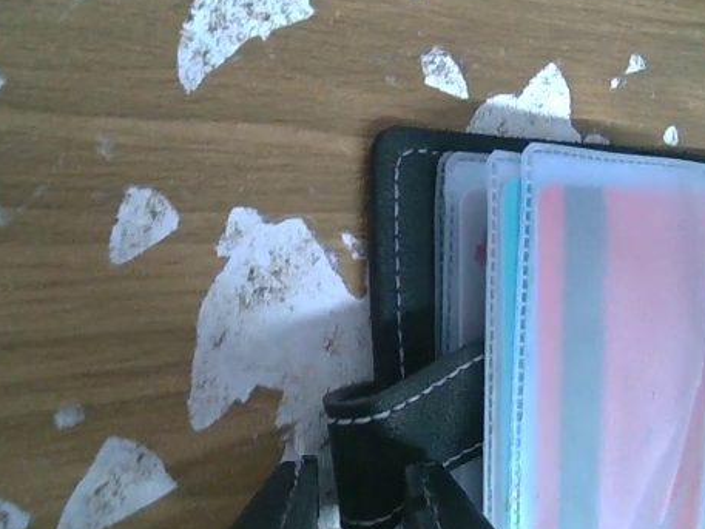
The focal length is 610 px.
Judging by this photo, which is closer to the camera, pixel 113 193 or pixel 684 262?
pixel 113 193

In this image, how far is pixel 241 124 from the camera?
0.092 m

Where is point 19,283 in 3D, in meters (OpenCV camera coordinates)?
(-0.044, 0.002, 0.080)

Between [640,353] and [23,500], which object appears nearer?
[23,500]

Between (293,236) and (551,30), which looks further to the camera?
(551,30)

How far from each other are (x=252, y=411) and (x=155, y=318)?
0.069ft

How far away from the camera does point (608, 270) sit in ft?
0.337

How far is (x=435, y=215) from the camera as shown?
10.1 cm

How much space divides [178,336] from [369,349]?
32 mm

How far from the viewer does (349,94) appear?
99 millimetres

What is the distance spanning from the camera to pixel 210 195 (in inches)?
3.55

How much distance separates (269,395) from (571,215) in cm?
5.6

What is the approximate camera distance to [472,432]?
9.5cm

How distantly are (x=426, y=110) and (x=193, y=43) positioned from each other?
0.131ft

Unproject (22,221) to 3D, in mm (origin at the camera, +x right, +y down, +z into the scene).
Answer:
(-44, -6, 80)

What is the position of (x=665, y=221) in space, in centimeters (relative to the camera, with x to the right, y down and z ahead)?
(5.7, -0.8, 11.0)

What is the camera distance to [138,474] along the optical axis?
0.087 metres

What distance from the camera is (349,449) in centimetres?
8.8

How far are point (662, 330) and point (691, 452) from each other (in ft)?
0.096

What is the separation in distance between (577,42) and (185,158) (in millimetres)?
80

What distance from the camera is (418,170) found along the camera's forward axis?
0.100 m
